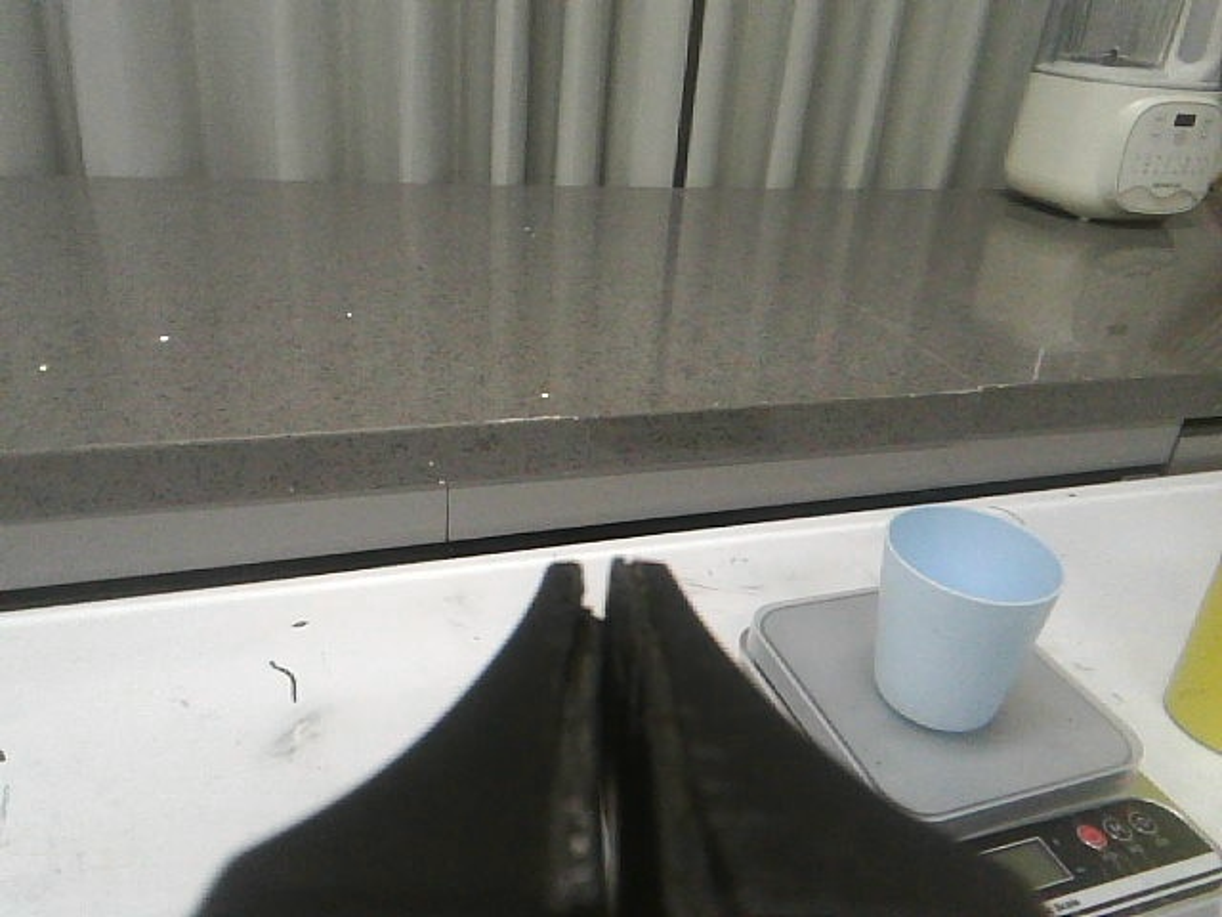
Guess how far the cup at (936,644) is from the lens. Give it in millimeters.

404

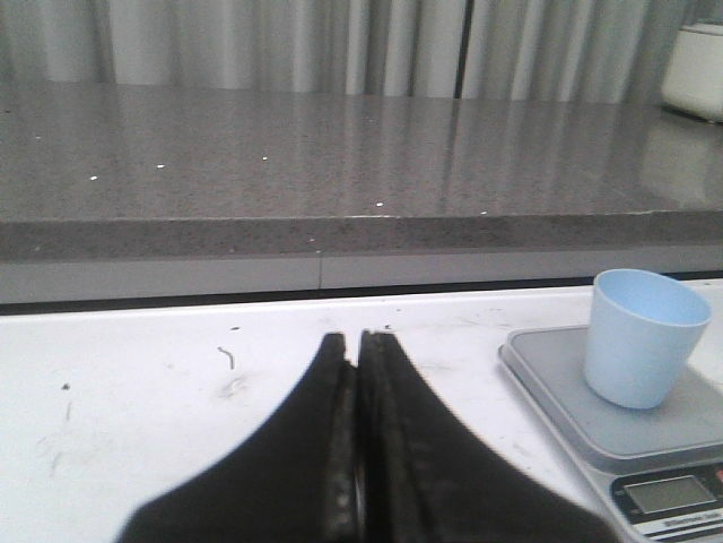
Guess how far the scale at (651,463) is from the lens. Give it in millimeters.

371

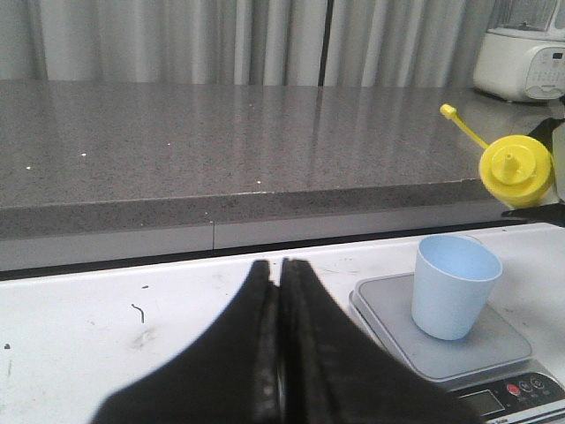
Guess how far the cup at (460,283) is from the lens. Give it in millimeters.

381

